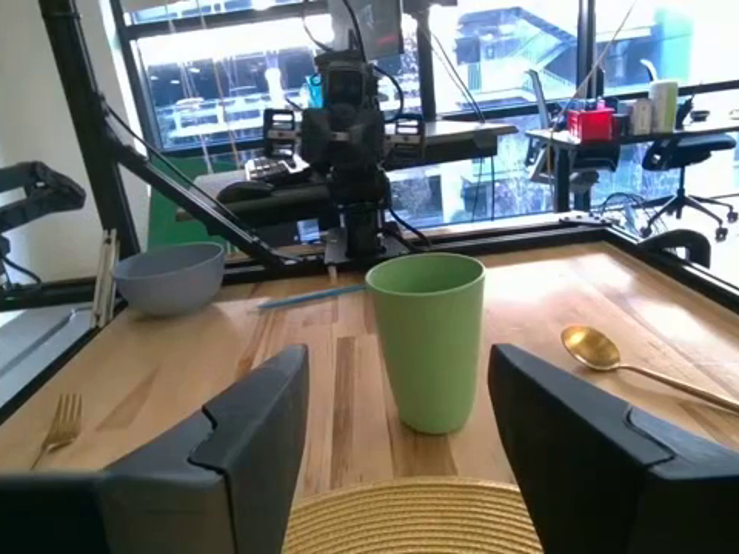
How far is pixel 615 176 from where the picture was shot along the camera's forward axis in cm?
325.3

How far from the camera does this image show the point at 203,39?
3.149 metres

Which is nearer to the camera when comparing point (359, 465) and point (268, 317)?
point (359, 465)

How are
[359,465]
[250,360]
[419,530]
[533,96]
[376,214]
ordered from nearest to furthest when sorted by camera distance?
[419,530], [359,465], [250,360], [376,214], [533,96]

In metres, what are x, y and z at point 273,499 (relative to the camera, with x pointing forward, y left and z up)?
(0.076, 0.015, -0.034)

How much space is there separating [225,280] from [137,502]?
73.9 cm

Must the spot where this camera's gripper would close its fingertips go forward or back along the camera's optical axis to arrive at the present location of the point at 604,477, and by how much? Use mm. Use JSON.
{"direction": "back", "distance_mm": 43}

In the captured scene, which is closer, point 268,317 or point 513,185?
point 268,317

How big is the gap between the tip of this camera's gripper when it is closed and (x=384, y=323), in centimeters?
24.0

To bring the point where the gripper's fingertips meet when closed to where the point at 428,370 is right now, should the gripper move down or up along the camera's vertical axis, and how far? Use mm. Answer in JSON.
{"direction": "down", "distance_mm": 45}

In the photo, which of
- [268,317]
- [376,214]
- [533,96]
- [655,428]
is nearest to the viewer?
[655,428]

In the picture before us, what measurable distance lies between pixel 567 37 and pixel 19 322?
12.022 feet

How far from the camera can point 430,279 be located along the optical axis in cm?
39.6

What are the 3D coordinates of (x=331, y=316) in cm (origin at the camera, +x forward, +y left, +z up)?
(60.7, 4.6, -4.8)

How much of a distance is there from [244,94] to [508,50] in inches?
71.40

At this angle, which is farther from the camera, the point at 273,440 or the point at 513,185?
the point at 513,185

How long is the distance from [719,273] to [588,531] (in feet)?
2.017

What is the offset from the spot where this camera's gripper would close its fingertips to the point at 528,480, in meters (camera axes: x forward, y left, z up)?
(-0.021, -0.020, -0.017)

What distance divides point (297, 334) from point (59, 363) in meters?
0.275

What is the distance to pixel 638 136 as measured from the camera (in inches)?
86.14

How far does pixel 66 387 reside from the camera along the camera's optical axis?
0.505 metres

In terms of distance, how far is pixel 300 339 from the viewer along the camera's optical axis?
1.824ft

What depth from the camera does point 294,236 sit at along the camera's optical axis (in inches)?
42.59

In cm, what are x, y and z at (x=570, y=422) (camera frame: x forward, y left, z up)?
(7.4, -3.0, -2.1)

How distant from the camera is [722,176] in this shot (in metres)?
3.506

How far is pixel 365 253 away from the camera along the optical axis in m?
0.751

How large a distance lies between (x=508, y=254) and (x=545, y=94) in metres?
3.191
